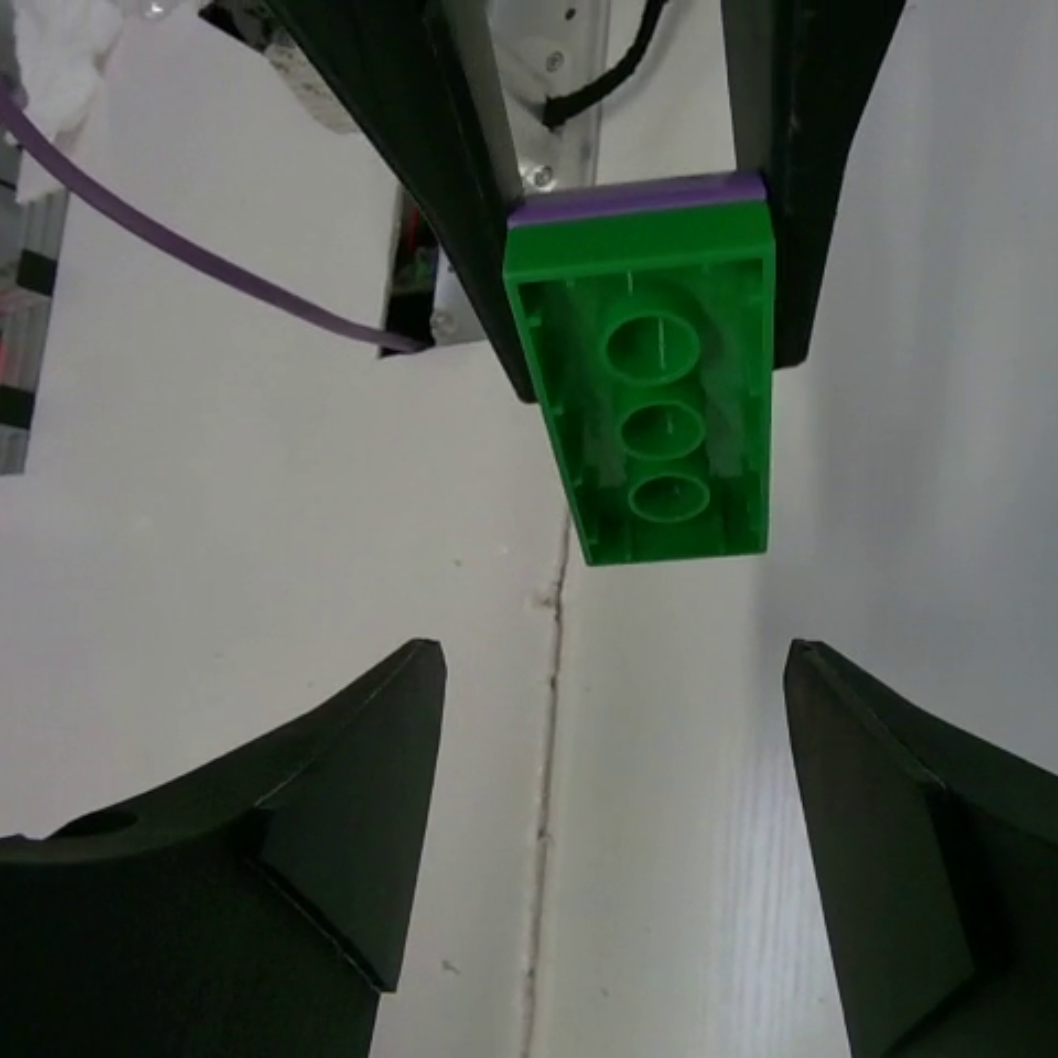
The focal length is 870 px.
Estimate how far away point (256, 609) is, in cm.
48.0
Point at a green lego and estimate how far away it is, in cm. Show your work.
Pixel: (644, 309)
Endpoints: (539, 394), (769, 376)
Size in the image = sqrt((769 - 539)^2 + (394 - 376)^2) = 231 px
Physical size: about 3.1 cm
Depth = focal length * physical size / size in the image = 870 * 3.1 / 231 = 11.7 cm
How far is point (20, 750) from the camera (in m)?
0.594
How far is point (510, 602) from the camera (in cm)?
38.9
